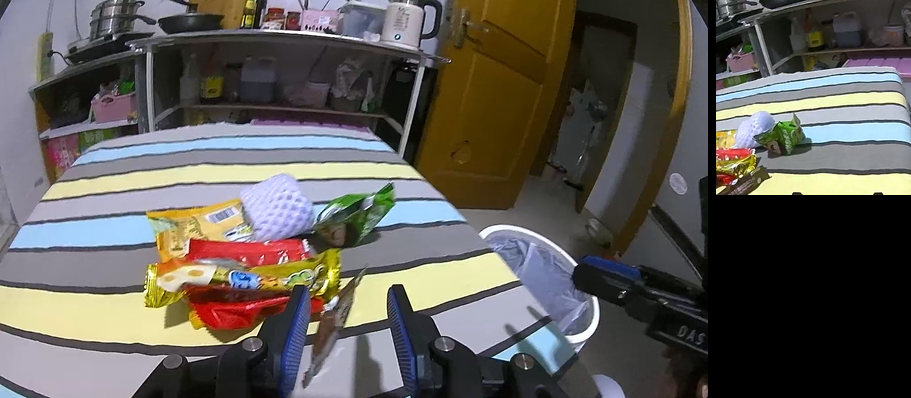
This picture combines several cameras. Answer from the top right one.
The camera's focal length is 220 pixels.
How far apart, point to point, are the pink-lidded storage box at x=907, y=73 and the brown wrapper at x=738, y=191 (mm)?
915 millimeters
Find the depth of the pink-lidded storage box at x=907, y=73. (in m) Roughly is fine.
0.95 meters
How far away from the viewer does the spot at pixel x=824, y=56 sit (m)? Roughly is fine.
1.43 meters
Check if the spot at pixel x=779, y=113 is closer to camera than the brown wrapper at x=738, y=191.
No
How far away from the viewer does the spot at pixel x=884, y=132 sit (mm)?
287 millimeters
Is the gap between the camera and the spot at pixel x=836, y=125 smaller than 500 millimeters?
Yes
